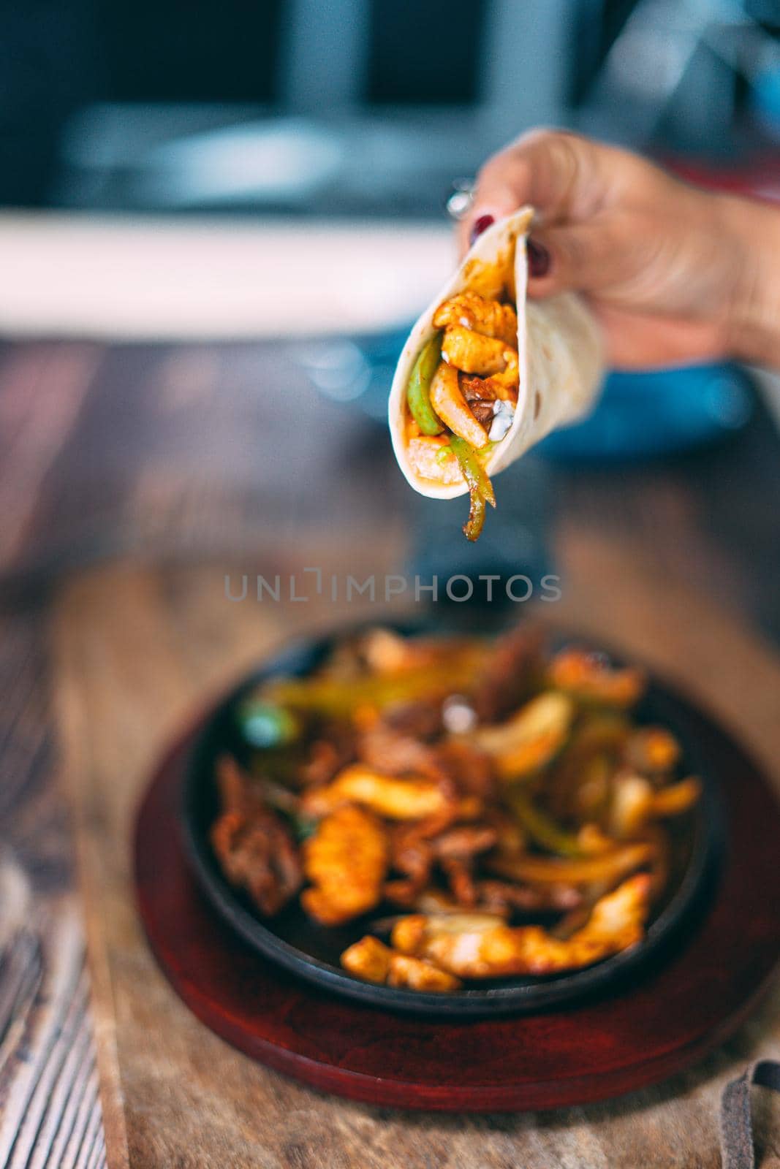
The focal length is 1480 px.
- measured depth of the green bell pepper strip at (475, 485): 48 centimeters
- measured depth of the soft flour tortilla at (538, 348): 54 centimeters
